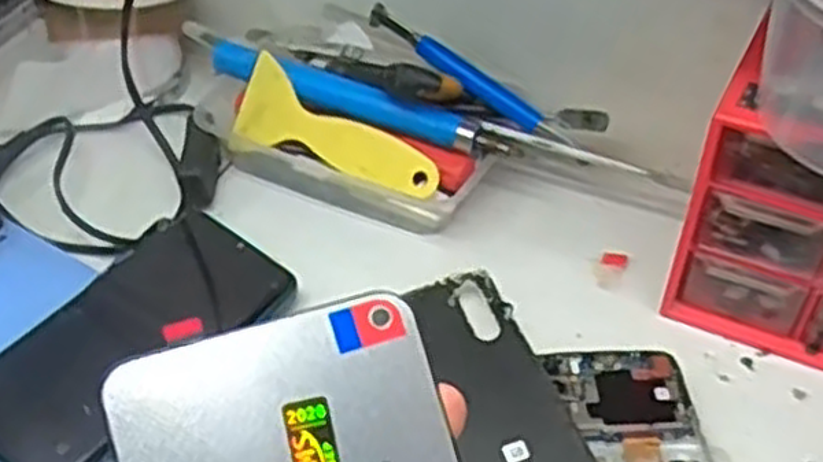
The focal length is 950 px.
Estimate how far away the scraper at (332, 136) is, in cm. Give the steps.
Edges: (243, 99), (439, 174)
Actual size ~ 11.4 cm
Size in pixels = sqrt((439 - 243)**2 + (174 - 99)**2) = 210 px
Depth = focal length * actual size / size in pixels = 950 * 11.4 / 210 = 51.6 cm
